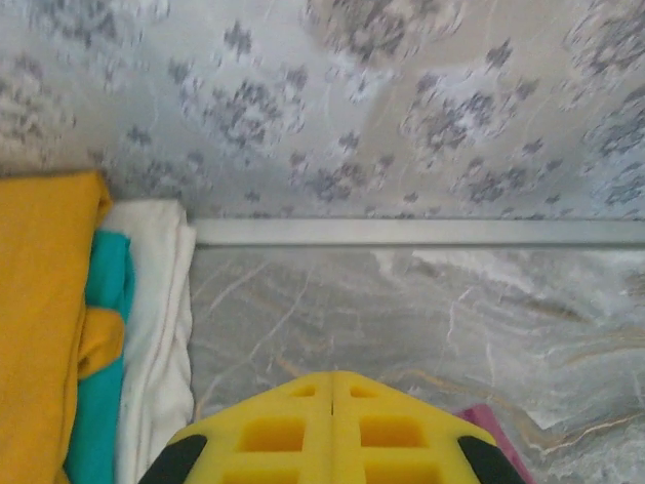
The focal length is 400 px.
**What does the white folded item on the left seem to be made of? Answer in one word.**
Fabric

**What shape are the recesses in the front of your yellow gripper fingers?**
Roughly rectangular, with rounded corners

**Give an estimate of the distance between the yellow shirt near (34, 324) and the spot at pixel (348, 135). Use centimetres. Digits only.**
18.7

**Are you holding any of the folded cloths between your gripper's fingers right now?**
No, they're off to the left.

